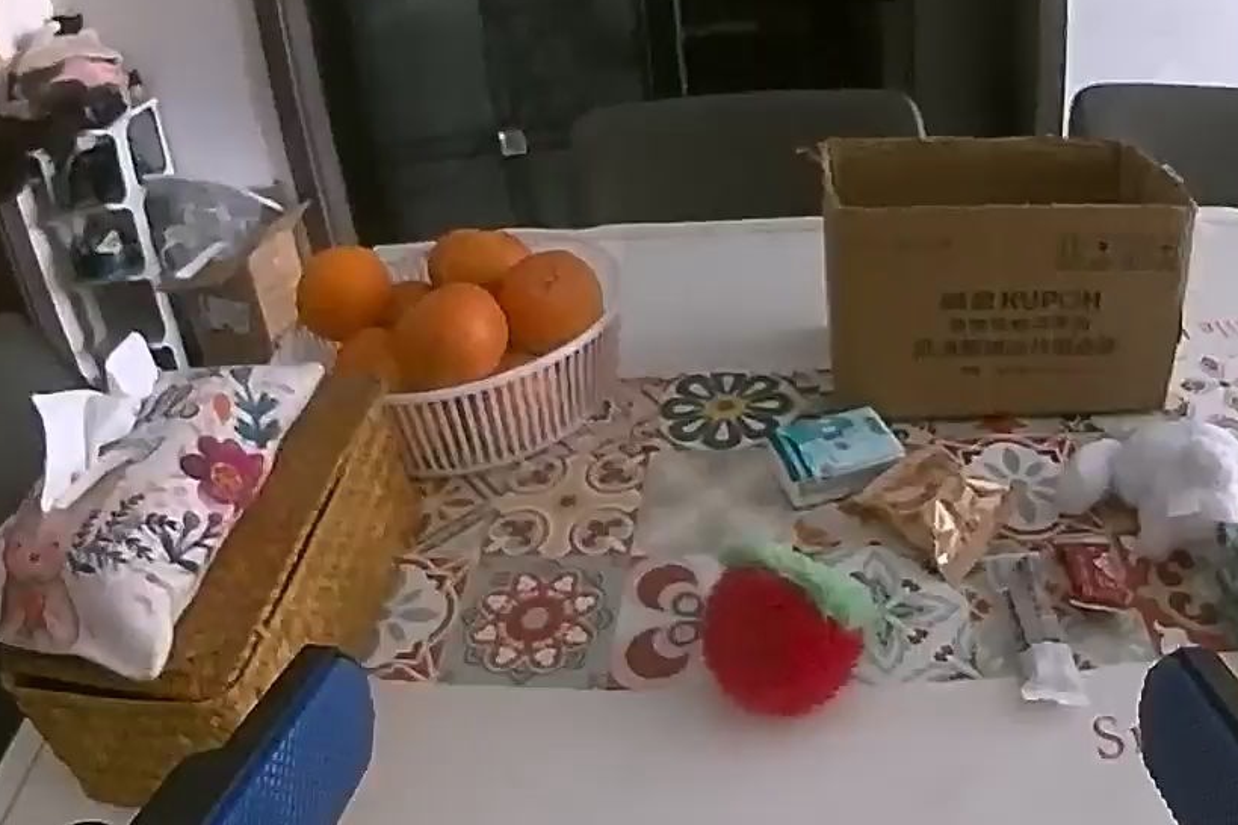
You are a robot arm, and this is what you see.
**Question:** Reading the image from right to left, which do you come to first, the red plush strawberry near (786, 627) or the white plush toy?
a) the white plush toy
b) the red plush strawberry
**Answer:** a

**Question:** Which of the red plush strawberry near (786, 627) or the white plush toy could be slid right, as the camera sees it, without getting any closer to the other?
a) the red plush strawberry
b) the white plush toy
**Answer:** b

